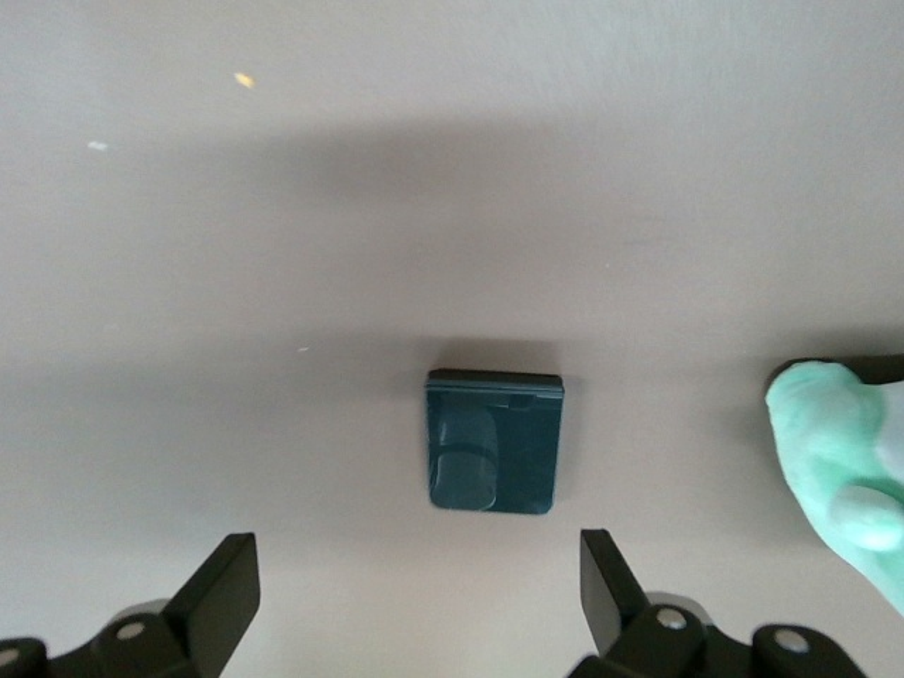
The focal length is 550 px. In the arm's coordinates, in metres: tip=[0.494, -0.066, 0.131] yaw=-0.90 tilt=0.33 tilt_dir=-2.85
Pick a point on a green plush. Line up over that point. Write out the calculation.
Green plush: at (836, 424)
Going straight down, the gripper lands at: (463, 351)
Offset right in the image ≈ 0.161 m
Offset up in the image ≈ -0.004 m
Image right, in the arm's axes = (cos(yaw), sin(yaw)) = (cos(-0.90), sin(-0.90)) = (0.622, -0.783)
Image up, in the arm's axes = (-sin(yaw), cos(yaw)) = (0.783, 0.622)
Move = offset right × image right + offset up × image up = 0.161 × (0.622, -0.783) + (-0.004) × (0.783, 0.622) = (0.097, -0.129) m
Target = tip + move = (0.494, -0.066) + (0.097, -0.129) = (0.591, -0.195) m
Distance to move = √(0.097² + (-0.129)²) = 0.161 m
Lined up before moving (within 0.02 m)? 0.161 ≥ 0.02, so no
